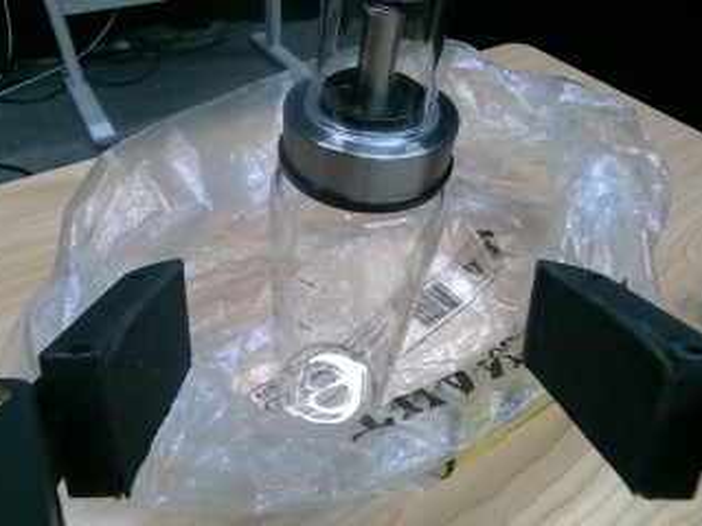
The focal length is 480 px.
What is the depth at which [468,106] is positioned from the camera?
0.973 feet

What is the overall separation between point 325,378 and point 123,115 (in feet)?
5.12

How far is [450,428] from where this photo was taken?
162mm

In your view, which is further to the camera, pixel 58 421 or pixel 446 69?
pixel 446 69

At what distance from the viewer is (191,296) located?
0.28 meters

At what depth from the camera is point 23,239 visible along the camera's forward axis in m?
0.30

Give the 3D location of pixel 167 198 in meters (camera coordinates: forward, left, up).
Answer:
(0.214, 0.085, 0.030)

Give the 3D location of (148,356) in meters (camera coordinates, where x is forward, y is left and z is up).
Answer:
(0.075, 0.033, -0.015)

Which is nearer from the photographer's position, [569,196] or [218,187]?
[218,187]

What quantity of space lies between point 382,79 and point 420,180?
0.092ft

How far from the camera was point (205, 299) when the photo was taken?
0.28 meters

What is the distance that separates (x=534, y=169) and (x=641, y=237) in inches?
4.46

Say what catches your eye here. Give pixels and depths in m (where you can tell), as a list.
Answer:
- clear glass bottle (360, 296)
- yellow-edged printed package (492, 428): 0.167 m
- crumpled clear plastic bag (558, 176)

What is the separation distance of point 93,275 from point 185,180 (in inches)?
2.73

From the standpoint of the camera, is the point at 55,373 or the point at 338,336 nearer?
the point at 55,373

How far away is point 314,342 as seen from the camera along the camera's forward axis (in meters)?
0.18

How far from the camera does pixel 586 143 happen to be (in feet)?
0.92

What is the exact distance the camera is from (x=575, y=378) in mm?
87
